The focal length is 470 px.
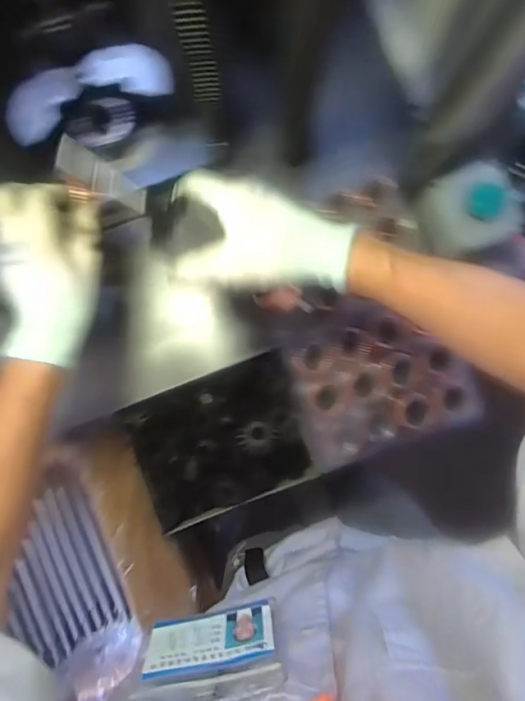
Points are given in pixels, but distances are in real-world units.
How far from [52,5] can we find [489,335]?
52.9cm

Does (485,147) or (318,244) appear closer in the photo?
(318,244)

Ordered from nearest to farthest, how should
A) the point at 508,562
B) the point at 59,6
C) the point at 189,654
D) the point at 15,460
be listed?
the point at 508,562, the point at 189,654, the point at 15,460, the point at 59,6

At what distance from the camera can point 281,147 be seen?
0.543 meters

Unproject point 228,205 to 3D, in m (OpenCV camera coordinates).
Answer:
(-0.026, -0.108, 0.349)

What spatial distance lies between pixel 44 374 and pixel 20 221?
0.421ft

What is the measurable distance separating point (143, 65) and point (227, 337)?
300 mm

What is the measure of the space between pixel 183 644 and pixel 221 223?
0.303 metres

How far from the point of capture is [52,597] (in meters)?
0.644

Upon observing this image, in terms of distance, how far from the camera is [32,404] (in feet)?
1.266

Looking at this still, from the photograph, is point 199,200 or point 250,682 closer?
point 250,682

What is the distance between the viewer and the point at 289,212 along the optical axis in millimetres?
349

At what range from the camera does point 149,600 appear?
57.0 cm

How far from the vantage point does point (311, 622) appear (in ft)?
1.145

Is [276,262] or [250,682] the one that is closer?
[250,682]

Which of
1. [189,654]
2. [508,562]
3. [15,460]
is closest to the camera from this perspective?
[508,562]

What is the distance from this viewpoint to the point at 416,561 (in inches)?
13.74

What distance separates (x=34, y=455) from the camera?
385 mm

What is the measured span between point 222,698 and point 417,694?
0.114 m

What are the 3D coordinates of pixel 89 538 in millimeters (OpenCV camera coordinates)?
(-245, 267, 661)

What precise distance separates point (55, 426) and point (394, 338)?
0.406m

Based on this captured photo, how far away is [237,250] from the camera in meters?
0.348

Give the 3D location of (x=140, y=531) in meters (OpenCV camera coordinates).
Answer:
(-0.151, 0.225, 0.579)
